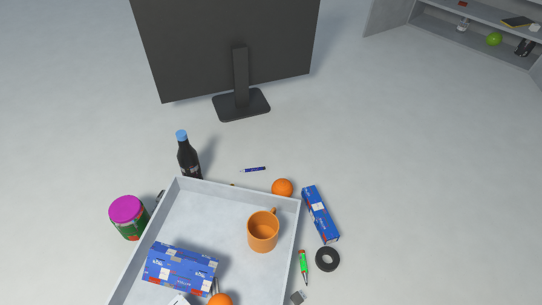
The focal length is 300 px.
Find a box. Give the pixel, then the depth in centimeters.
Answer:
[179, 268], 71.8 centimeters

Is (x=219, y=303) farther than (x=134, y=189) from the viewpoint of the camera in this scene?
No

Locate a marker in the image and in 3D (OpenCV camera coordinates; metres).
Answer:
(303, 265), at (0.090, 0.308, 0.817)

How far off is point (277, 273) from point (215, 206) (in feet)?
0.922

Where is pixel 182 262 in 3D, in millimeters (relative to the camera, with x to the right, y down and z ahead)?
(-211, 263, 714)

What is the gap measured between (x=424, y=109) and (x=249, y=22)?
2.707ft

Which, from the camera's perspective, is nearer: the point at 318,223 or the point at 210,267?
the point at 210,267

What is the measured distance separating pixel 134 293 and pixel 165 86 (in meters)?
0.668

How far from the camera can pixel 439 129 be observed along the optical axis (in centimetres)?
121.2

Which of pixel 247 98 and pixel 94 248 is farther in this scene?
pixel 247 98

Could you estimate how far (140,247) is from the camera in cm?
79.0

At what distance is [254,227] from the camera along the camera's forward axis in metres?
0.898

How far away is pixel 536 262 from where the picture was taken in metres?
0.864

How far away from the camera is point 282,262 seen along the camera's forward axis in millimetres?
836

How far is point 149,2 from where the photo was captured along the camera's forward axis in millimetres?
855

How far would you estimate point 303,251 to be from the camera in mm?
844

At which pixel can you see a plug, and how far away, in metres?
(298, 297), 0.773 metres

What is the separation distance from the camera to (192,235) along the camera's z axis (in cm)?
87.8

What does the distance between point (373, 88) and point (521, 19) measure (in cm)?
87.7

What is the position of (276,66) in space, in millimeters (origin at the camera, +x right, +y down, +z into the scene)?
(20, -339, 1184)
